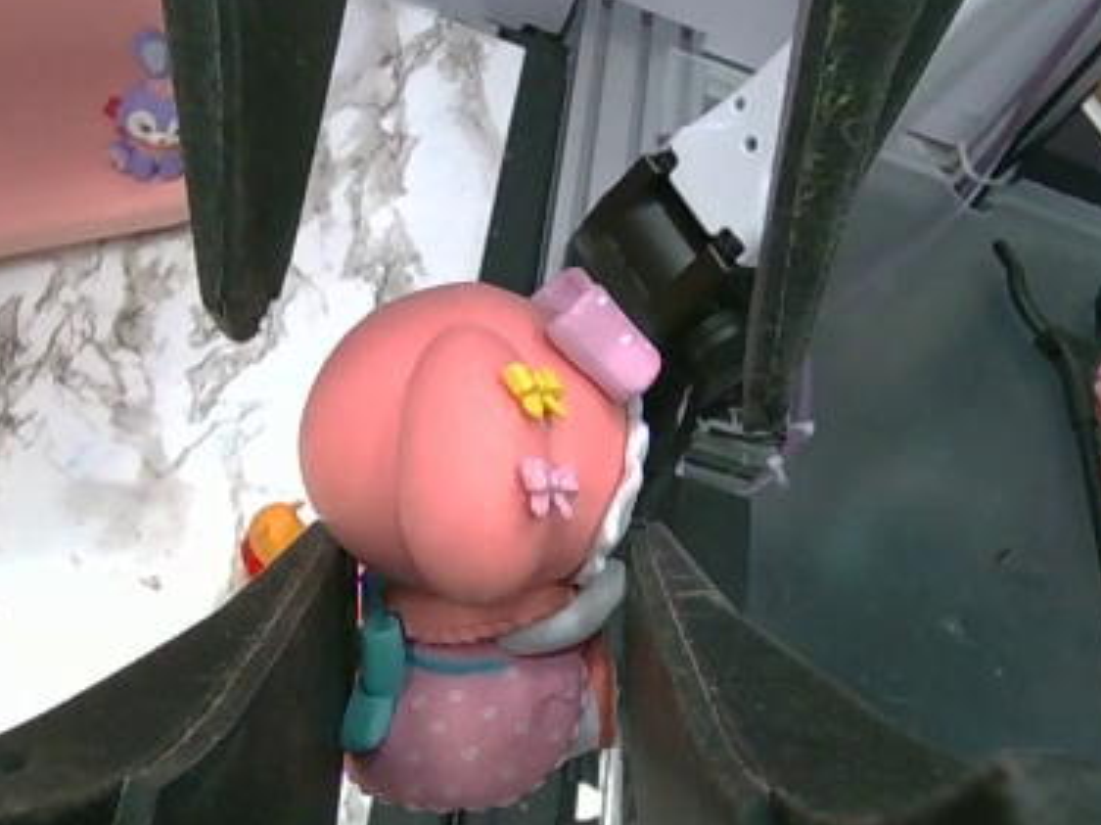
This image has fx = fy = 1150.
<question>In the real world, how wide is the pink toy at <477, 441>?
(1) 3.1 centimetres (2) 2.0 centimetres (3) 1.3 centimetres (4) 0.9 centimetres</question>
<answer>(1) 3.1 centimetres</answer>
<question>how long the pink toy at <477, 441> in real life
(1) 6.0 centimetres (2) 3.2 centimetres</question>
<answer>(1) 6.0 centimetres</answer>
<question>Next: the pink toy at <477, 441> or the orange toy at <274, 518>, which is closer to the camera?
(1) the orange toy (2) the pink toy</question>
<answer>(2) the pink toy</answer>
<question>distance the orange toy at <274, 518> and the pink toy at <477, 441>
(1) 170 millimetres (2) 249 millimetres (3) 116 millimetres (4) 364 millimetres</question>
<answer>(4) 364 millimetres</answer>
